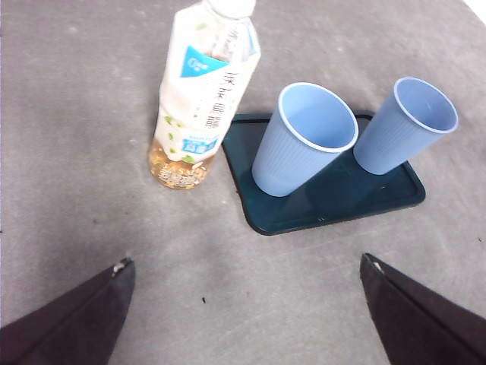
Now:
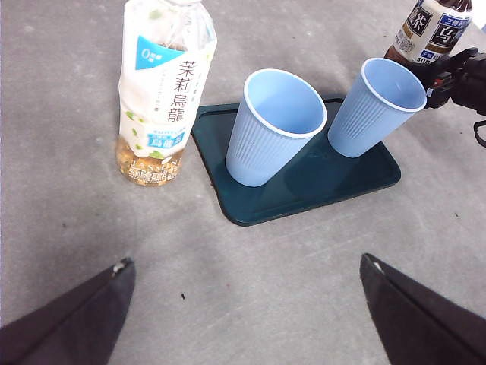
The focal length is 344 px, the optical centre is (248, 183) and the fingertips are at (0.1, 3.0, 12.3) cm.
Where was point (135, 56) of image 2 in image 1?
[181, 65]
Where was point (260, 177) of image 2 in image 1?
[285, 188]
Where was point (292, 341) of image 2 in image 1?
[309, 354]
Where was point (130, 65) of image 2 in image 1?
[174, 72]
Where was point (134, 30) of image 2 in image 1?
[181, 39]
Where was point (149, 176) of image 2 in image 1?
[179, 179]
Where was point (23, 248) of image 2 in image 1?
[54, 241]
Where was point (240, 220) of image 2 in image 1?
[263, 228]
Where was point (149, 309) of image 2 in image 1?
[170, 310]
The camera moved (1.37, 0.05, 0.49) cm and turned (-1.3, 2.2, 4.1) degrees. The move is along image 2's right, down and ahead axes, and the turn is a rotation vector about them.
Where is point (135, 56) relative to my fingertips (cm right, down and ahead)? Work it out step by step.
In image 1: (181, 65)
Lens distortion: small
Corrected for the turn = (181, 65) rotated by (1.3, -2.2, -4.1) degrees = (158, 61)
Shift in x = 158 - 135 = 23 px
Pixels from centre = 158 - 248 = -90 px
Depth = (focal length * move right - pixels from centre * move ahead) / shift = (344 * 1.37 - (-90) * 0.49) / 23 = (471.28 - (-44.1)) / 23 = 515.38 / 23 = 22.4 cm
Right of the camera = (x - centre x) * depth / focal length = (135 - 248) * 22.4 / 344 = -7.4 cm
Down from the camera = (y - centre y) * depth / focal length = (56 - 183) * 22.4 / 344 = -8.3 cm
From the fingertips = (right, down, depth) - fingertips = (-7.4, -8.3, 22.4) - (0.1, 3.0, 12.3) = (-7.5, -11.3, 10.1) cm
Between the fingers? no
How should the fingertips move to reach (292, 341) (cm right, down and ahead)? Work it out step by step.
In image 1: (309, 354)
Lens distortion: small
Corrected for the turn = (309, 354) rotated by (1.3, -2.2, -4.1) degrees = (306, 339)
Shift in x = 306 - 292 = 14 px
Pixels from centre = 306 - 248 = 58 px
Depth = (focal length * move right - pixels from centre * move ahead) / shift = (344 * 1.37 - 58 * 0.49) / 14 = (471.28 - 28.42) / 14 = 442.86 / 14 = 31.6 cm
Right of the camera = (x - centre x) * depth / focal length = (292 - 248) * 31.6 / 344 = 4.0 cm
Down from the camera = (y - centre y) * depth / focal length = (341 - 183) * 31.6 / 344 = 14.5 cm
From the fingertips = (right, down, depth) - fingertips = (4.0, 14.5, 31.6) - (0.1, 3.0, 12.3) = (3.9, 11.5, 19.3) cm
Between the fingers? no
